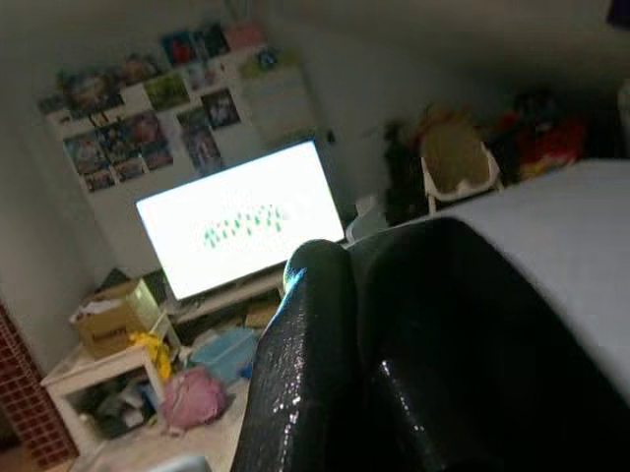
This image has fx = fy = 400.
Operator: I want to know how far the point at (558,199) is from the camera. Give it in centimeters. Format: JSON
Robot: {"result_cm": 83}
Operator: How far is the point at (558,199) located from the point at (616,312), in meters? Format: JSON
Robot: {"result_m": 0.50}
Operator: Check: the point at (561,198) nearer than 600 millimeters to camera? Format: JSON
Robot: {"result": false}
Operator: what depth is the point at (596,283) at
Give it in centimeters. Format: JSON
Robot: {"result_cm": 46}
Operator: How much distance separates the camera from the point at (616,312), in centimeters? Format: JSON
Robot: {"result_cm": 40}
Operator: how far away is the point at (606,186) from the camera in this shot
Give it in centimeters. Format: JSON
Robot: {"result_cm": 82}
